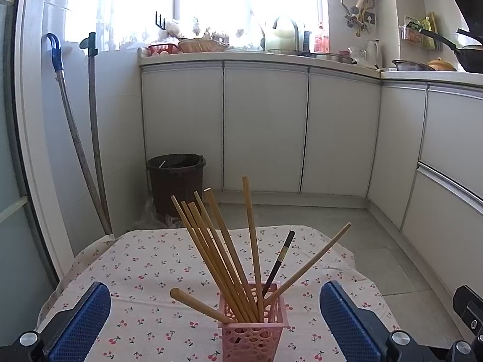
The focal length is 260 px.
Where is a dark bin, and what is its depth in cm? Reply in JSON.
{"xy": [175, 174], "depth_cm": 100.7}
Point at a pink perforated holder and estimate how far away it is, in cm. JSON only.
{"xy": [250, 345], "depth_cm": 27.6}
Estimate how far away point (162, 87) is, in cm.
111.6
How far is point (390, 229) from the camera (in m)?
1.069
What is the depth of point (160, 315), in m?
0.392
